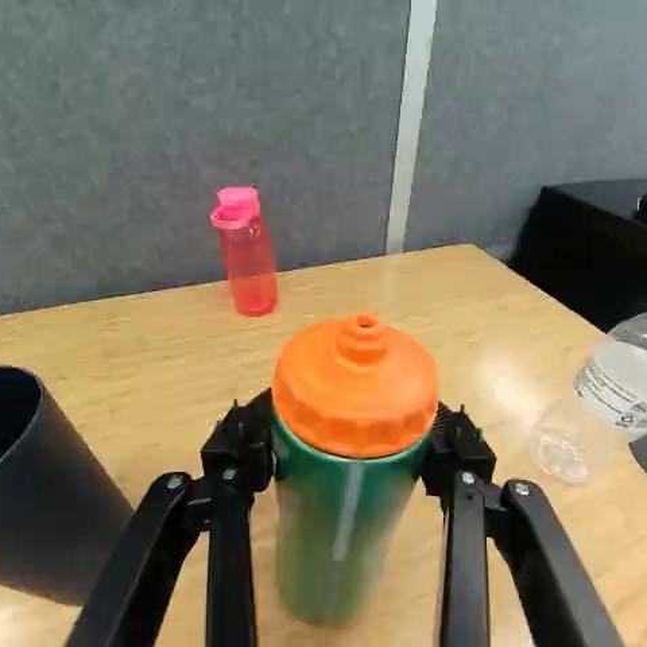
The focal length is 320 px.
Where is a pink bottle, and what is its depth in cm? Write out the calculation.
Position in the image: (250, 268)
Opposite edges: (229, 186), (264, 315)
Size in the image = sqrt((264 - 229)^2 + (315 - 186)^2) = 134 px
True size ≈ 17.5 cm
Depth = focal length * true size / size in the image = 320 * 17.5 / 134 = 41.8 cm
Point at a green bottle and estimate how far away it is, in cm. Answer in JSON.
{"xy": [332, 519], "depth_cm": 13.7}
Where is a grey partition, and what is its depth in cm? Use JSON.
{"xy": [173, 150], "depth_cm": 44.7}
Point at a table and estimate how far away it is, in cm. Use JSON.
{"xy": [152, 363], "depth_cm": 41.1}
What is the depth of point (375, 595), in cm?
23.7
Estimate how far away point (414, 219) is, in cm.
65.2
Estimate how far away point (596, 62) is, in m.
0.579
